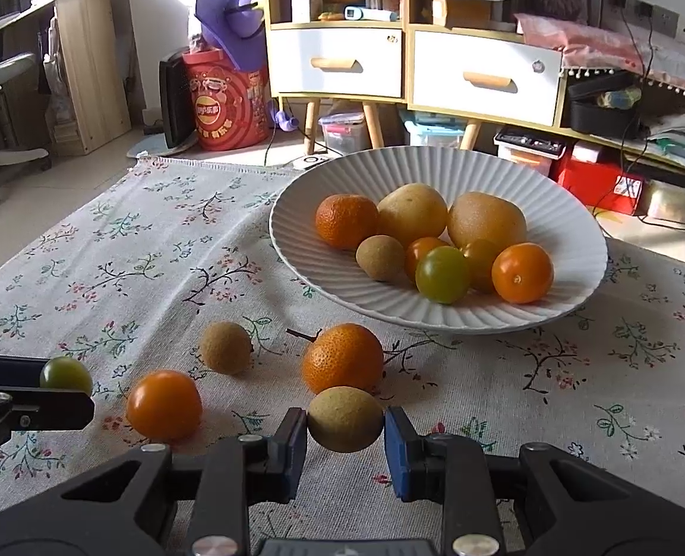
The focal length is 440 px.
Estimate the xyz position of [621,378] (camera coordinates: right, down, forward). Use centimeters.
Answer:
(15.2, 5.1, 20.1)

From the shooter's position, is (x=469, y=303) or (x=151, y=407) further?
(x=469, y=303)

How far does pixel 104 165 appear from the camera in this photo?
4.610 feet

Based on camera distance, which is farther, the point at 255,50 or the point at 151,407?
the point at 255,50

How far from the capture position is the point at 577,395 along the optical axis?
0.19m

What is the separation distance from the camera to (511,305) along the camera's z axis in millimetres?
213

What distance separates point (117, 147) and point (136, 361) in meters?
1.65

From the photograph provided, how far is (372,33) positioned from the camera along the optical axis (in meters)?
0.98

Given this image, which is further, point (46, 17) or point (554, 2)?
point (46, 17)

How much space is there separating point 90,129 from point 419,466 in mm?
1891

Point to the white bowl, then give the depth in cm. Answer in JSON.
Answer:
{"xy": [574, 208], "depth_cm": 27.1}

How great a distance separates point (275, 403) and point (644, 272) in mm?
280

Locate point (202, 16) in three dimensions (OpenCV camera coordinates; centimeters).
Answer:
(-38.8, -74.2, 104.4)

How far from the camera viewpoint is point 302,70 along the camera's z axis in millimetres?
1095

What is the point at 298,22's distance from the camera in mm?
1018

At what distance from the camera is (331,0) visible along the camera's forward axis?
1.06 metres

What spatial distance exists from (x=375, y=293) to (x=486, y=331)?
6.5 cm

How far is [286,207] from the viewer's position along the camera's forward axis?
0.28m
